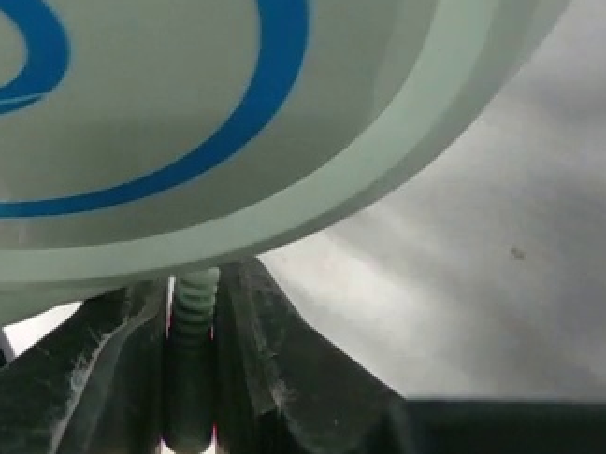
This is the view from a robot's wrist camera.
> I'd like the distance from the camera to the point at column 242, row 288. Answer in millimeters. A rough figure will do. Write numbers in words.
One hundred seventeen millimetres
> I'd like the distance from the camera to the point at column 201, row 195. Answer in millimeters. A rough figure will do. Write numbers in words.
Ninety-one millimetres
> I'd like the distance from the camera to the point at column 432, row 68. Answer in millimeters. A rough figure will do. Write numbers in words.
Seventy-six millimetres
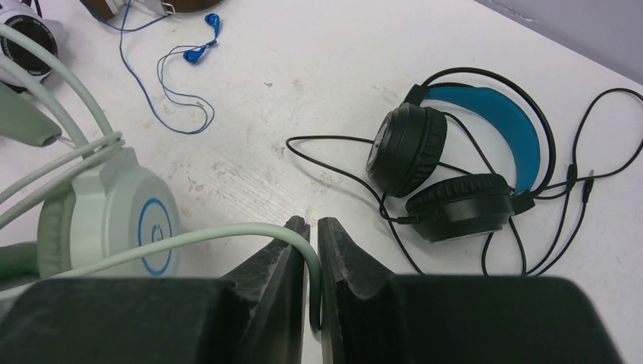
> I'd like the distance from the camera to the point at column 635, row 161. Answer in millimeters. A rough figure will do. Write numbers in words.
Four hundred eleven millimetres
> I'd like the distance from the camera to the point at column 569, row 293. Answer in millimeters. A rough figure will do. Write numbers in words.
Thirty-four millimetres
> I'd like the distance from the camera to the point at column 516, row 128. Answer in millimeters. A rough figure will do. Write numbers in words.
Three hundred ninety-one millimetres
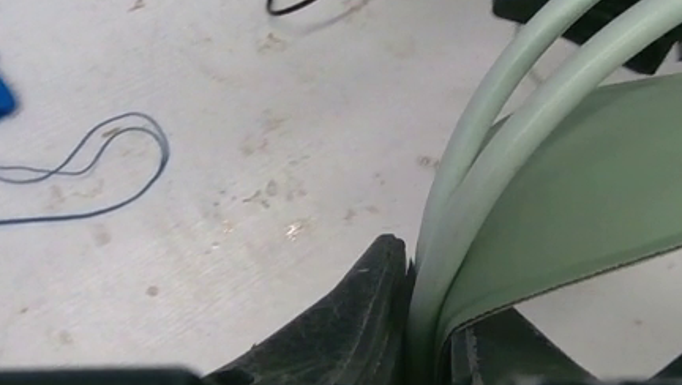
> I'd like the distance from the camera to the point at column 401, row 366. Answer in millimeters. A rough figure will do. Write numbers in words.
One hundred millimetres
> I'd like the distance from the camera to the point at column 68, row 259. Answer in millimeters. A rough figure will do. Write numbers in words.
Four hundred seventy-two millimetres
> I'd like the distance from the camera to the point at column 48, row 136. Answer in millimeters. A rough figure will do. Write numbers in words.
Four hundred eighty-five millimetres
